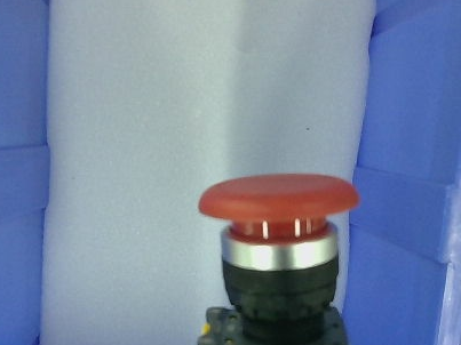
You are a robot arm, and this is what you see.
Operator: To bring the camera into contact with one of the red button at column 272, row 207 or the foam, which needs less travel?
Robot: The red button.
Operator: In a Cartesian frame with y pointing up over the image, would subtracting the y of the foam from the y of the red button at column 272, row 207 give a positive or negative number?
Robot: Negative.
